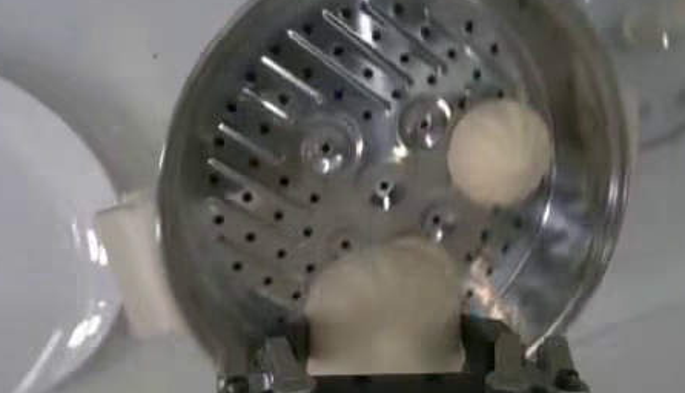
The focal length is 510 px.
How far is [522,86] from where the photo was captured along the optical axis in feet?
1.170

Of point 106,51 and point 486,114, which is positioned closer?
point 486,114

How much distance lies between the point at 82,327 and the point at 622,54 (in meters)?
0.617

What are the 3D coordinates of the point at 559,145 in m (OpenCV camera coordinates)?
(0.155, -0.036, 0.352)

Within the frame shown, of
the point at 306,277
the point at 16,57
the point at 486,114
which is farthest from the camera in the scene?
the point at 16,57

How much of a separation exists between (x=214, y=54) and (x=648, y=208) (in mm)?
579

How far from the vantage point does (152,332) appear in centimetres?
30.9

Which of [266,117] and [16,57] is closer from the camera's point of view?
[266,117]

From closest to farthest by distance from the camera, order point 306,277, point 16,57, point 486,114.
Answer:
point 486,114
point 306,277
point 16,57

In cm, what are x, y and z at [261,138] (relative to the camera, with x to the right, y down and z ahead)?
(-5.2, -3.8, 34.0)

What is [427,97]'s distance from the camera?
36.1 cm

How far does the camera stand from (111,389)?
516mm

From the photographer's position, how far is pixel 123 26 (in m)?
0.441

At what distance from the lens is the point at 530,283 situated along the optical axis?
1.246ft

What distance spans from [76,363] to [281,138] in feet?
1.023

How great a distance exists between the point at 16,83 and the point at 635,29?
58.0cm

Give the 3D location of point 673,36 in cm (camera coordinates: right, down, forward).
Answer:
(32.9, -15.9, 48.5)

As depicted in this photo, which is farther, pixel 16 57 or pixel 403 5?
pixel 16 57

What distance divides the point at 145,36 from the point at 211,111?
169 mm

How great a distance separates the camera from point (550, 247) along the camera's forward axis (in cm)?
37.3

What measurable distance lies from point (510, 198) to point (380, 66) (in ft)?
0.416

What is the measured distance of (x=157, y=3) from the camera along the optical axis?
44.2 cm

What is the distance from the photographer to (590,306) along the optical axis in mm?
635
